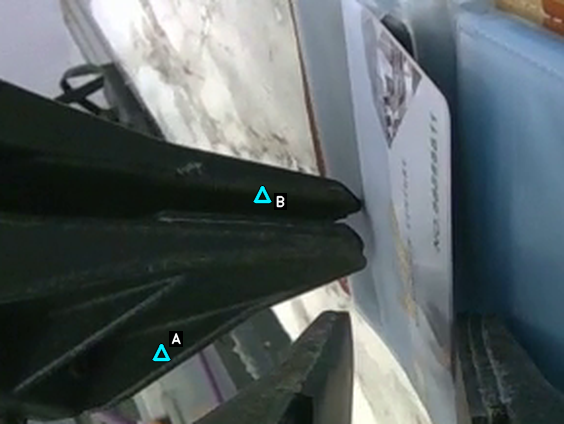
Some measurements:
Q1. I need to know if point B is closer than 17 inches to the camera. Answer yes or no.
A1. Yes

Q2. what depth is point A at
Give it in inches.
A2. 8.1 inches

